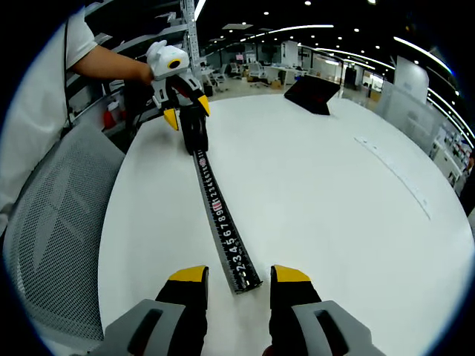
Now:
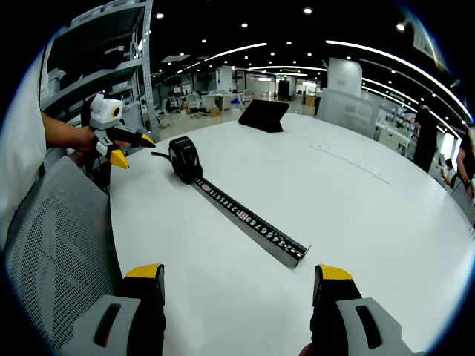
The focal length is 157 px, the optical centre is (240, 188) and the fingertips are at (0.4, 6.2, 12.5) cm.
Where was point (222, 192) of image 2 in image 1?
[211, 171]
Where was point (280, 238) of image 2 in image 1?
[238, 251]
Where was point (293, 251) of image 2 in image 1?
[245, 275]
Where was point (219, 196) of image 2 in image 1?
[208, 176]
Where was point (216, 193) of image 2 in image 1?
[207, 170]
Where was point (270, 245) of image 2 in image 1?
[223, 257]
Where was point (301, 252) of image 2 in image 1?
[251, 282]
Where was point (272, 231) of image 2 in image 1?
[235, 237]
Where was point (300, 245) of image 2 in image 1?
[255, 271]
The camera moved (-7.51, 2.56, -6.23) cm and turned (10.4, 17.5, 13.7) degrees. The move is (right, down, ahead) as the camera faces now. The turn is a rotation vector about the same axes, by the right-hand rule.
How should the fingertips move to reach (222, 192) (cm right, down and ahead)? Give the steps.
Same point in image 1: (211, 171)
Lens distortion: small
Corrected for the turn = (211, 171) rotated by (-10.4, -17.5, -13.7) degrees = (157, 214)
Shift in x = 157 - 222 = -65 px
Pixels from centre = 157 - 240 = -83 px
Depth = (focal length × move right - pixels from centre × move ahead) / shift = (157 × (-7.51) - (-83) × (-6.23)) / (-65) = (-1179.07 - 517.09) / (-65) = -1696.16 / (-65) = 26.1 cm
Right of the camera = (x - centre x) × depth / focal length = (222 - 240) × 26.1 / 157 = -3.0 cm
Down from the camera = (y - centre y) × depth / focal length = (192 - 188) × 26.1 / 157 = 0.7 cm
From the fingertips = (right, down, depth) - fingertips = (-3.0, 0.7, 26.1) - (0.4, 6.2, 12.5) = (-3.4, -5.5, 13.6) cm
Between the fingers? no
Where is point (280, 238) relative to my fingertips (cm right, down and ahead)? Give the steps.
Same point in image 1: (238, 251)
Lens distortion: small
Corrected for the turn = (238, 251) rotated by (-10.4, -17.5, -13.7) degrees = (207, 295)
Shift in x = 207 - 280 = -73 px
Pixels from centre = 207 - 240 = -33 px
Depth = (focal length × move right - pixels from centre × move ahead) / shift = (157 × (-7.51) - (-33) × (-6.23)) / (-73) = (-1179.07 - 205.59) / (-73) = -1384.66 / (-73) = 19.0 cm
Right of the camera ≈ 5.1 cm
Down from the camera ≈ 6.5 cm
From the fingertips = (right, down, depth) - fingertips = (5.1, 6.5, 19.0) - (0.4, 6.2, 12.5) = (4.7, 0.3, 6.5) cm
Between the fingers? no
